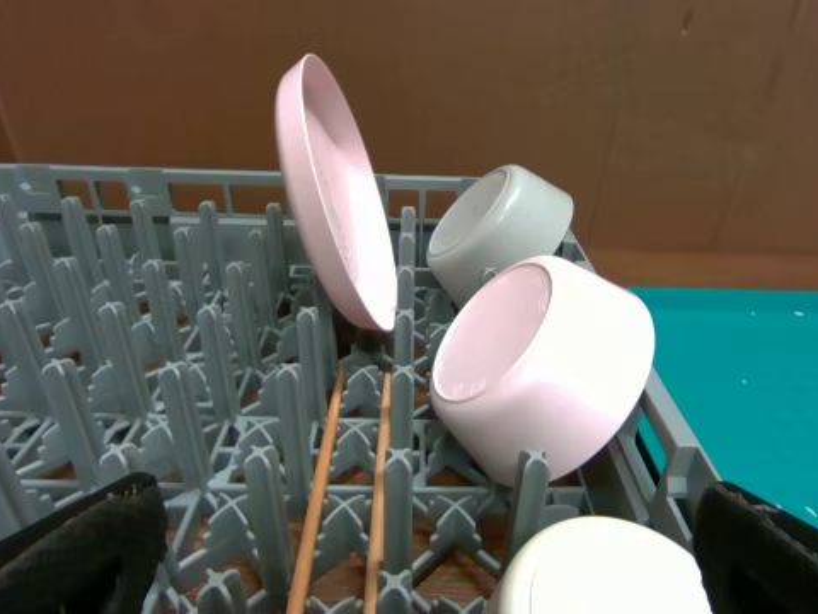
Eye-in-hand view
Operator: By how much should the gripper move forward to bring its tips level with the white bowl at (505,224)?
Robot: 28.0 cm
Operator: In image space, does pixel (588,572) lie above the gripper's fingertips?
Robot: no
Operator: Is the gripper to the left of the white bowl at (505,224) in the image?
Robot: yes
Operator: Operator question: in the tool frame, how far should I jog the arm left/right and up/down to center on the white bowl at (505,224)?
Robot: 4.7 cm to the right, 3.8 cm down
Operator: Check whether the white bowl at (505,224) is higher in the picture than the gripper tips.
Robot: yes
